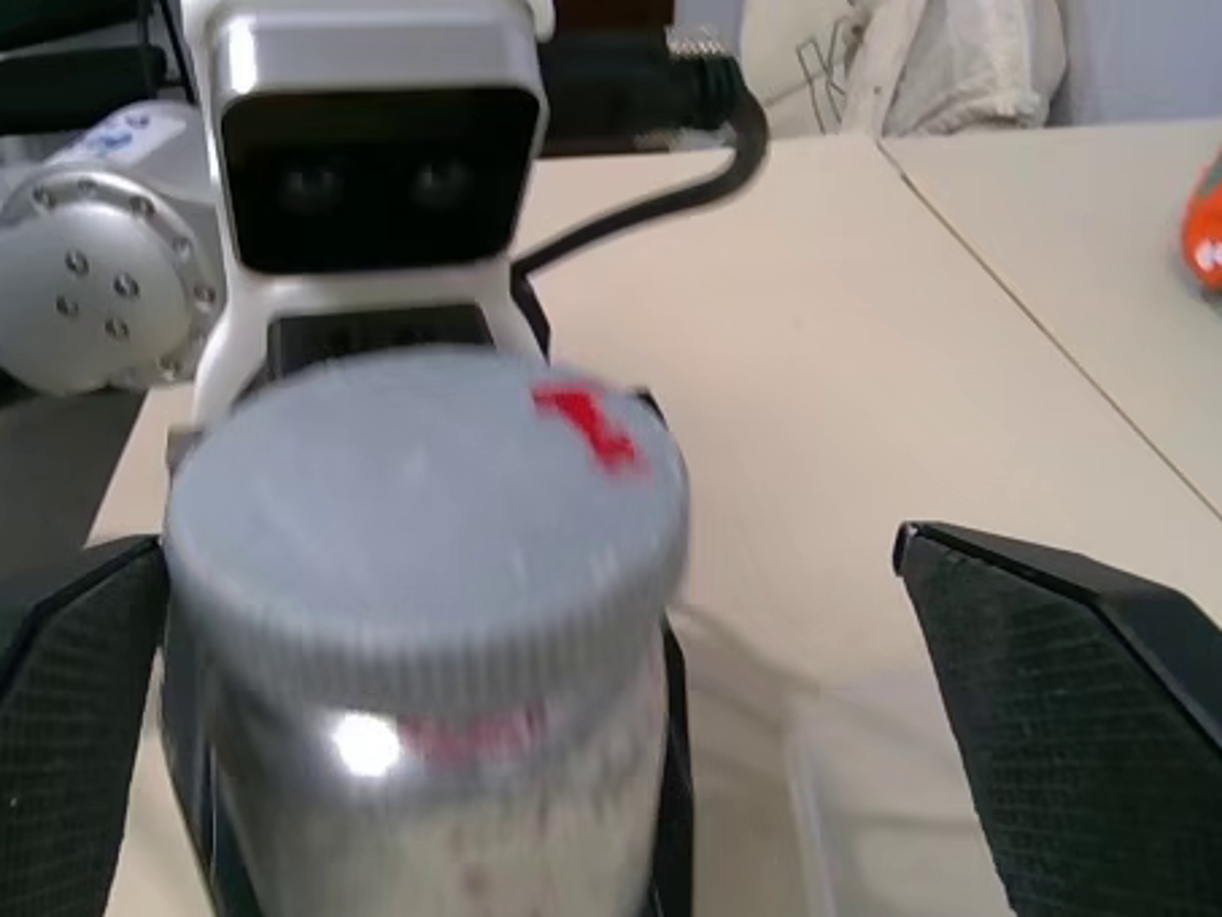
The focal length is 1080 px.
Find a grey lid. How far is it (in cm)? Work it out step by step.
Pixel: (400, 535)
Endpoints: (168, 531), (686, 531)
Apparent size = 686 - 168 = 518 px
True size ≈ 4.5 cm
Distance = focal length * true size / apparent size = 1080 * 4.5 / 518 = 9.4 cm
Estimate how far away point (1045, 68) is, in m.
1.134
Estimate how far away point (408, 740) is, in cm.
8.4
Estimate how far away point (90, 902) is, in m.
0.078
